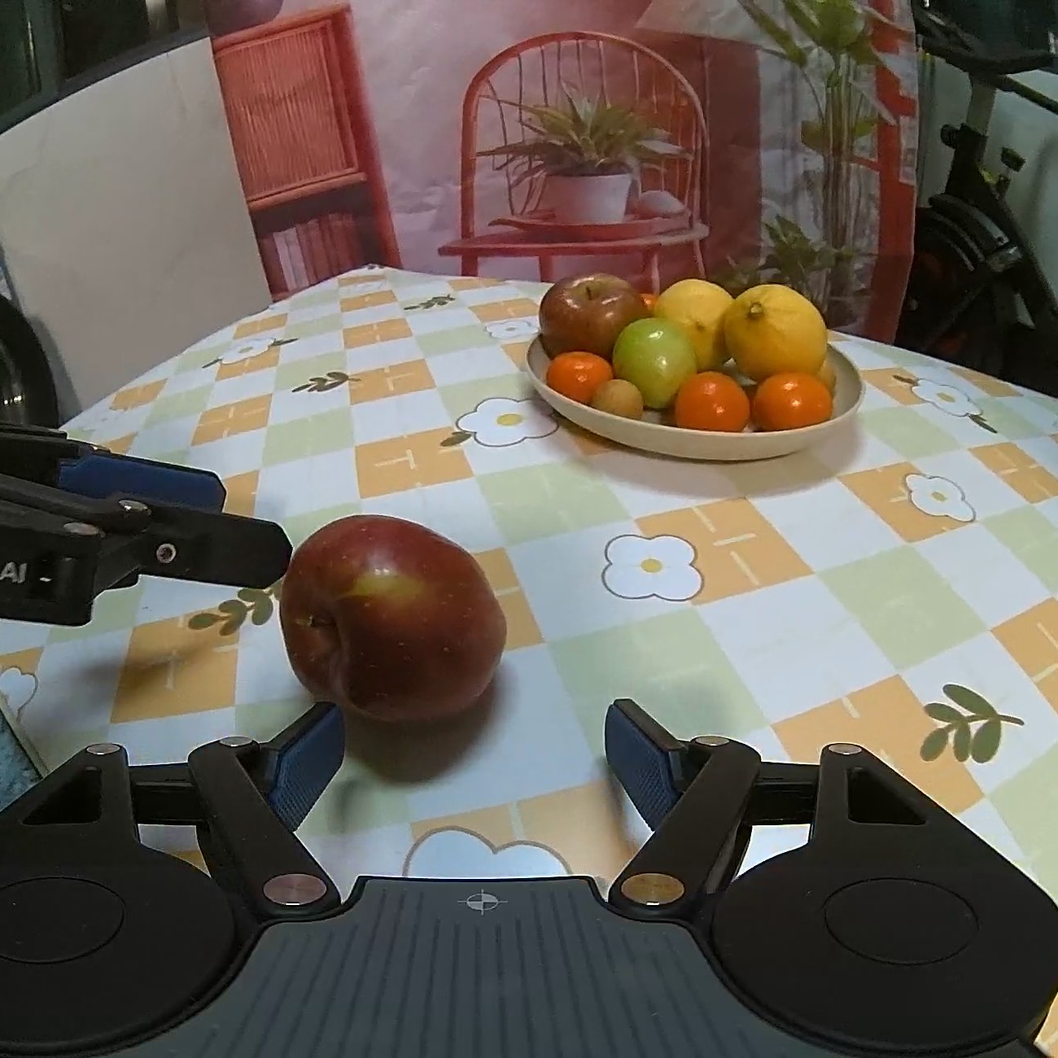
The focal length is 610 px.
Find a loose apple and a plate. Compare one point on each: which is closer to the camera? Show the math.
Loose apple: pixel (394, 619), depth ≈ 15.4 cm
Plate: pixel (699, 440), depth ≈ 24.8 cm
Compare the depths: 15.4 < 24.8
Answer: loose apple
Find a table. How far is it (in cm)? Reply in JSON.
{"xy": [870, 587], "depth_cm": 20.2}
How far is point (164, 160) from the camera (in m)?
0.899
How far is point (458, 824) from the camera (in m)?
0.161
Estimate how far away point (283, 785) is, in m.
0.094
